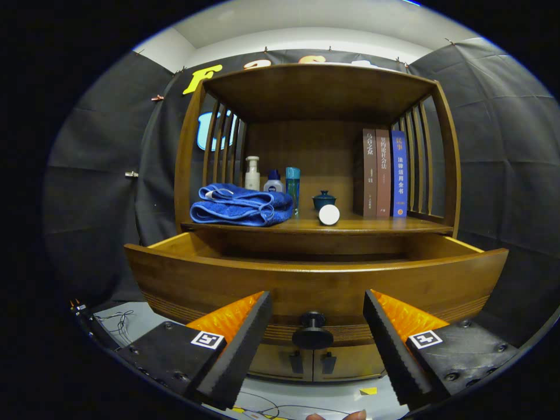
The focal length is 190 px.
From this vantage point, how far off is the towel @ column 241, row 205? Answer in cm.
33.5
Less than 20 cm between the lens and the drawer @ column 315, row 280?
yes
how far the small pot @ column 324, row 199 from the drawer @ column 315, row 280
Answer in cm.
38.1
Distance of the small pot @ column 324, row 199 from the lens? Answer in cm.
50.6
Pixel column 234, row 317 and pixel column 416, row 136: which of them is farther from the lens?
pixel column 416, row 136
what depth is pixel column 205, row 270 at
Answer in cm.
17.1
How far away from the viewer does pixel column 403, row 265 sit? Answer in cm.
13.7
